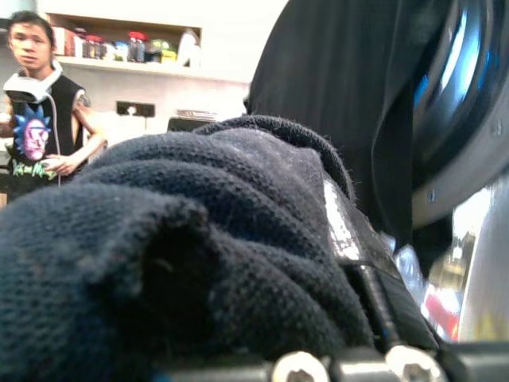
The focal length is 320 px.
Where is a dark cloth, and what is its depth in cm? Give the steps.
Pixel: (184, 247)
Edges: (158, 135), (186, 355)
Apparent span = √((186 - 158)² + (355 - 135)²) = 222 px
Actual span ≈ 4.7 cm
Distance = focal length · actual span / apparent span = 320 · 4.7 / 222 = 6.8 cm
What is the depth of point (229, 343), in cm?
6.8
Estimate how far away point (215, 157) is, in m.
0.070
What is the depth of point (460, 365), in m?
0.067
